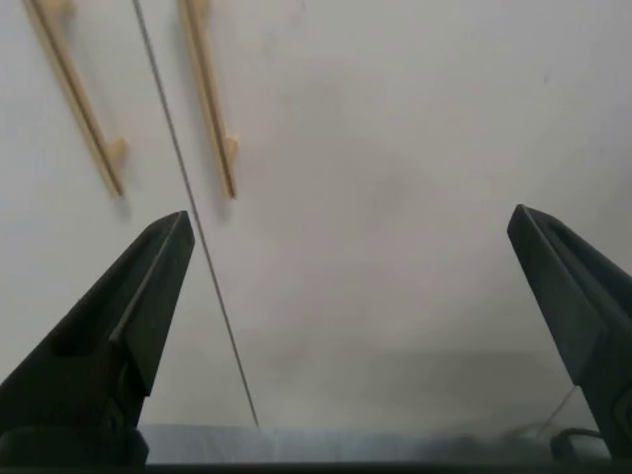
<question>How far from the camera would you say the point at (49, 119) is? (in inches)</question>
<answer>roughly 10.3 in</answer>
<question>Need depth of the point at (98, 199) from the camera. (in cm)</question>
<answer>roughly 30.7 cm</answer>
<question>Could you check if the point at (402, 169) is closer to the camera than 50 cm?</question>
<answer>yes</answer>
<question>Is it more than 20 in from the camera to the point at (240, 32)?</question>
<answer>no</answer>
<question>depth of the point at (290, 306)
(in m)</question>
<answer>roughly 0.391 m</answer>
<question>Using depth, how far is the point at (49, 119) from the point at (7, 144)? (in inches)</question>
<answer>roughly 1.6 in</answer>
